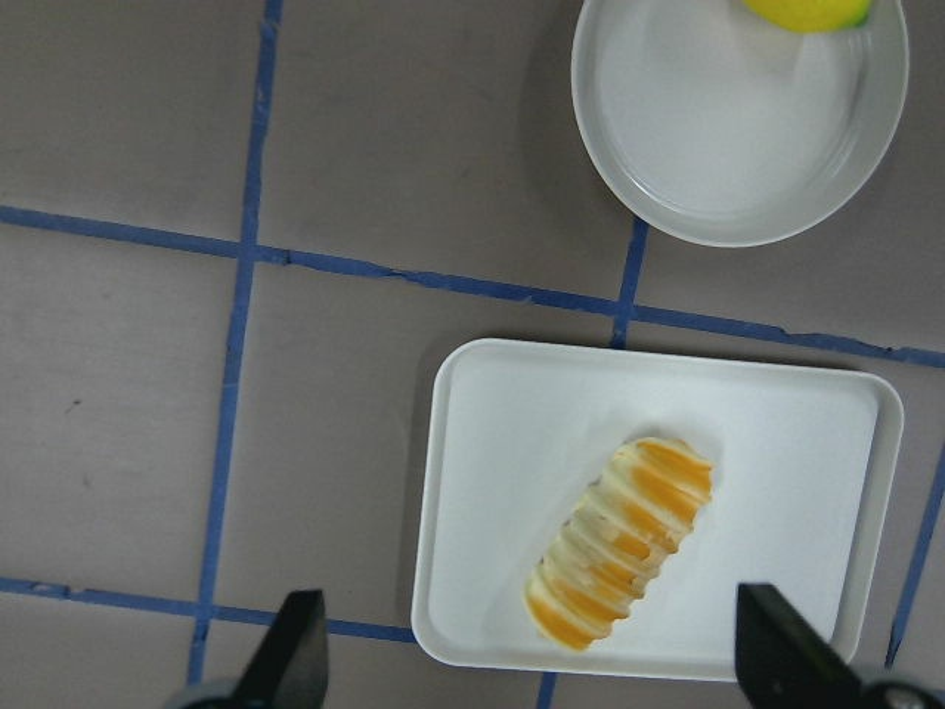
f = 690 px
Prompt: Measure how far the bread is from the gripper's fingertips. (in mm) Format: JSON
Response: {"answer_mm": 273}

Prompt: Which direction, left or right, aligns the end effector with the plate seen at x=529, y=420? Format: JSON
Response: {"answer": "right"}

